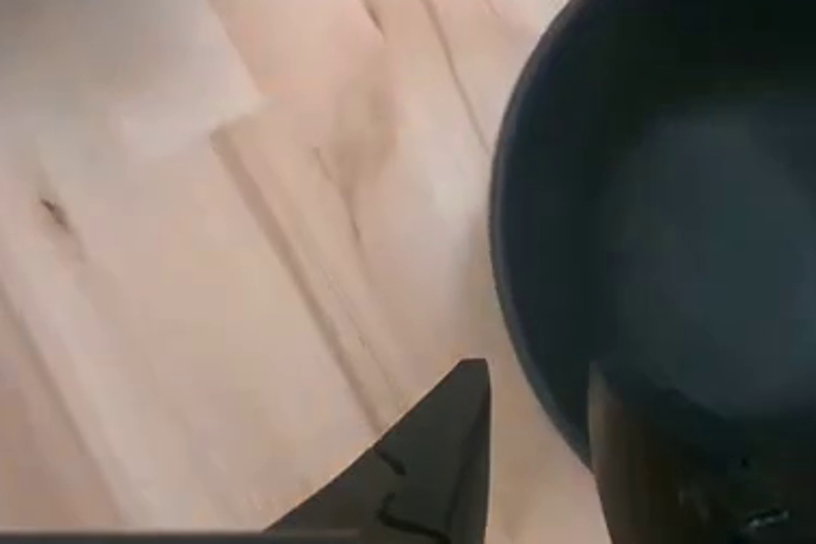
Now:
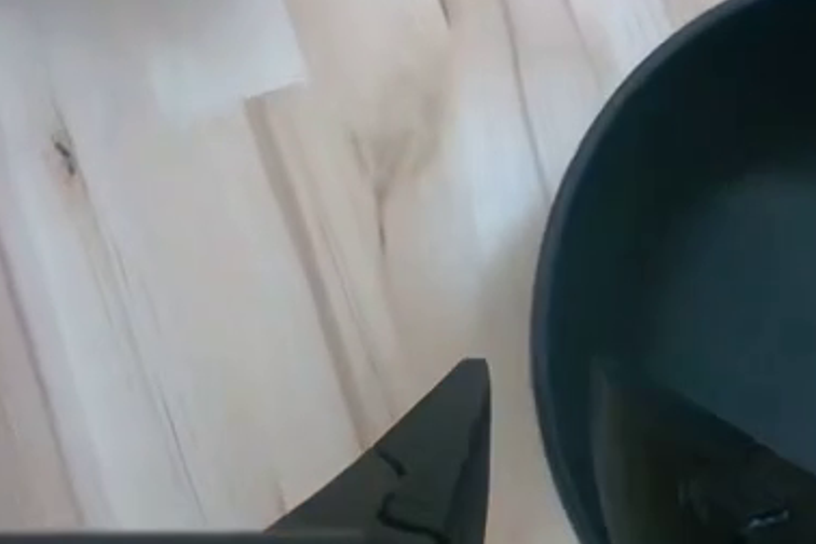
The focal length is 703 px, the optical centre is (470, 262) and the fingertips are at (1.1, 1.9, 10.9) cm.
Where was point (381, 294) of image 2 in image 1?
[363, 283]
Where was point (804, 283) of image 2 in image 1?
[742, 204]
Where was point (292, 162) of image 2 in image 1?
[262, 180]
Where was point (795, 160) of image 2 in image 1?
[712, 96]
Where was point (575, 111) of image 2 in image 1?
[506, 84]
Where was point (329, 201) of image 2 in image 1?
[302, 209]
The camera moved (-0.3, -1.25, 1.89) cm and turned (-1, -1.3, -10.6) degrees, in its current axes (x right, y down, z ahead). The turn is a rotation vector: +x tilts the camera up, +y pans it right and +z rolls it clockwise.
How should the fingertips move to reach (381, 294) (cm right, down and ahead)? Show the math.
Match in image 1: (363, 283)
Lens distortion: small
With the camera's turn undone = (363, 283) rotated by (1, 1.3, 10.6) degrees = (378, 252)
Disparity in y = 252 - 294 = -42 px
Pixels from centre = 252 - 262 = -10 px
Depth = (focal length * move down - pixels from centre * move ahead) / disparity = (703 * (-1.25) - (-10) * 1.89) / (-42) = (-878.75 - (-18.9)) / (-42) = -859.85 / (-42) = 20.5 cm
Right of the camera = (x - centre x) * depth / focal length = (381 - 470) * 20.5 / 703 = -2.6 cm
Down from the camera = (y - centre y) * depth / focal length = (294 - 262) * 20.5 / 703 = 0.9 cm
Offset = (right, down, depth) - fingertips = (-2.6, 0.9, 20.5) - (1.1, 1.9, 10.9) = (-3.7, -1.0, 9.6) cm
Between the fingers? no
